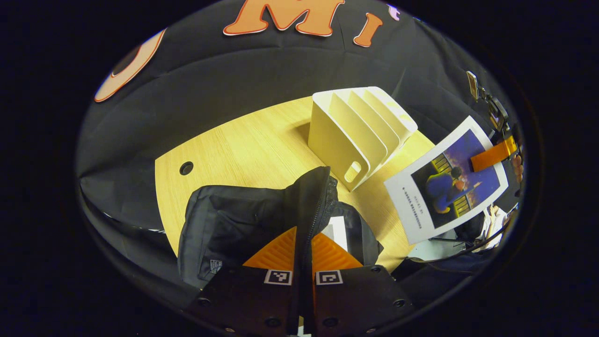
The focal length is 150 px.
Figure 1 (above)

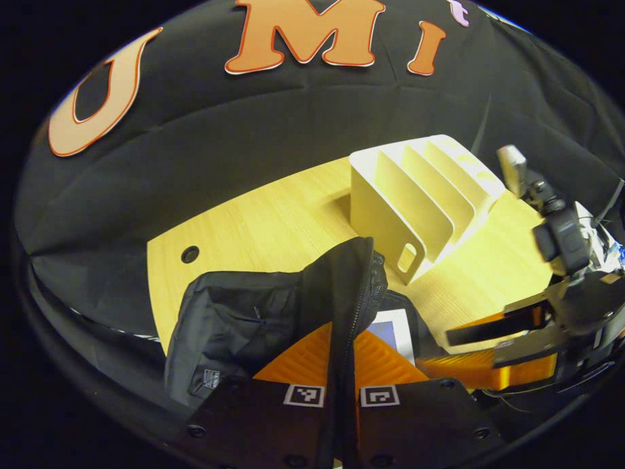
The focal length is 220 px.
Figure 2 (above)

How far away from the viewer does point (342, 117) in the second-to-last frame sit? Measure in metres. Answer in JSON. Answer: {"result_m": 0.376}
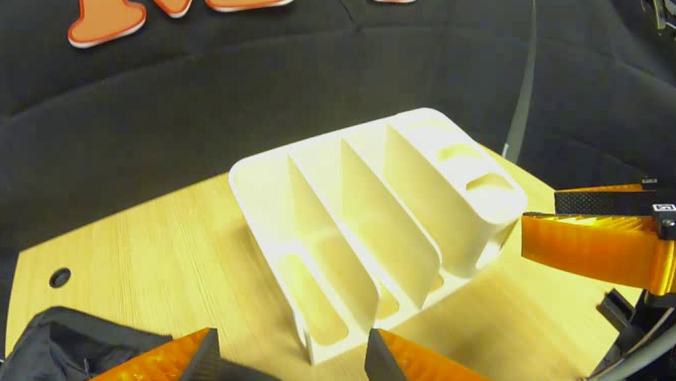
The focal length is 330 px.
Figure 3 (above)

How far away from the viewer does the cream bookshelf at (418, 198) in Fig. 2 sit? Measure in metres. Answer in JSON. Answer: {"result_m": 0.355}
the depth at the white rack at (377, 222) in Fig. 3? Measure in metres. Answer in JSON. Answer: {"result_m": 0.445}
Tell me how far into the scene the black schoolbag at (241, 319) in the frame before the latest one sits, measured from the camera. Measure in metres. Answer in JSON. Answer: {"result_m": 0.313}
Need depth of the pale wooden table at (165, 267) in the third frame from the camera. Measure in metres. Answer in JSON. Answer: {"result_m": 0.471}
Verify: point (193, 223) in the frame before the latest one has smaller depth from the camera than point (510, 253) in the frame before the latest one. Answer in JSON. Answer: {"result": false}
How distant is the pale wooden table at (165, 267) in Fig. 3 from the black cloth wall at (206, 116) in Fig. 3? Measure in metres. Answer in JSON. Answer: {"result_m": 0.328}
